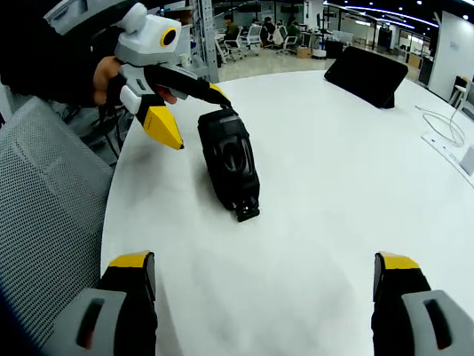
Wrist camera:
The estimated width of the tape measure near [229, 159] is 5 centimetres.
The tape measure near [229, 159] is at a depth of 16 centimetres.
